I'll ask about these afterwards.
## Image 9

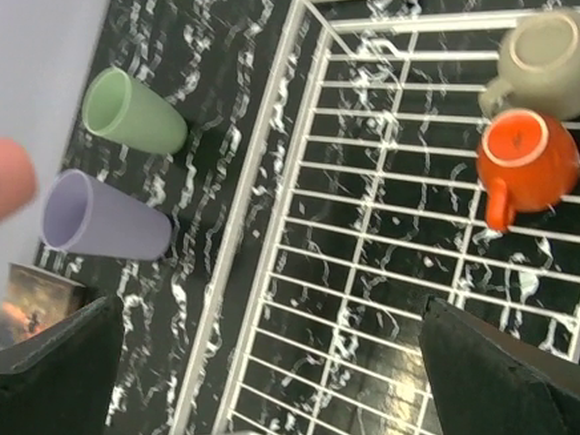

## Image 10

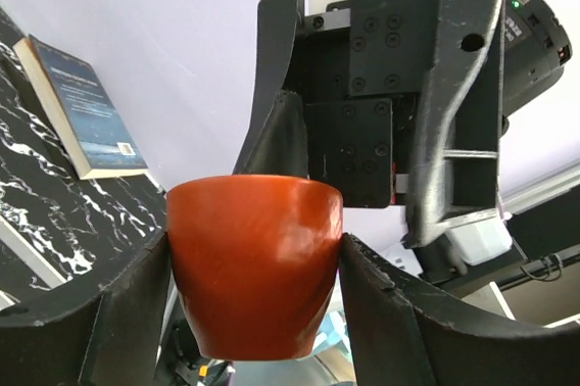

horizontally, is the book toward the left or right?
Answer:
Left
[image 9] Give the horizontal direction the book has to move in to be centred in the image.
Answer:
Right
